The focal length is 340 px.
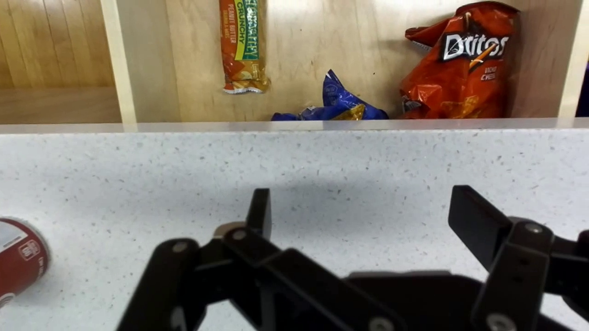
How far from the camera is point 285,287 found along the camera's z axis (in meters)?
0.086

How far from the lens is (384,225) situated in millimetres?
229

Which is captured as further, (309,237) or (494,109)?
(494,109)

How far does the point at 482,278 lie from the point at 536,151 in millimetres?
93

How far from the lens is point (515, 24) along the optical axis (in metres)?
0.290

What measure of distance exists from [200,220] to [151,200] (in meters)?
0.037

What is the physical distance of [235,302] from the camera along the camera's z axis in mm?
116

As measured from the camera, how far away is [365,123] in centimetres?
22.8

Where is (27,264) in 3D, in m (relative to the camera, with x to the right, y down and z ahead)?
(-0.191, 0.070, 0.240)

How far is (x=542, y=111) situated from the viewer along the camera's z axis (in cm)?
25.0

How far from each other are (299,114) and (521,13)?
217mm

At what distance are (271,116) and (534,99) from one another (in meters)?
0.236

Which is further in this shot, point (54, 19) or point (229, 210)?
point (54, 19)

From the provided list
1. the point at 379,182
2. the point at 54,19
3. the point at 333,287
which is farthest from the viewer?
the point at 54,19

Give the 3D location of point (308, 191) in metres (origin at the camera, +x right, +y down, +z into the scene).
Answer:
(0.008, 0.017, 0.227)

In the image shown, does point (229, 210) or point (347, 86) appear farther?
point (347, 86)

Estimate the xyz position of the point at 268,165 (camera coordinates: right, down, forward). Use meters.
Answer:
(-0.019, 0.000, 0.223)

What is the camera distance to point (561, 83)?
0.232 m

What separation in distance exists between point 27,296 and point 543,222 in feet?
1.268

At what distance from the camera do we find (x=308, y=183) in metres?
0.225

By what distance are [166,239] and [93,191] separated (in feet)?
0.200

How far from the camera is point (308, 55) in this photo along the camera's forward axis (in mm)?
346

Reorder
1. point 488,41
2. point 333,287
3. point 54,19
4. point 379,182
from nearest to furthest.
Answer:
point 333,287
point 379,182
point 488,41
point 54,19
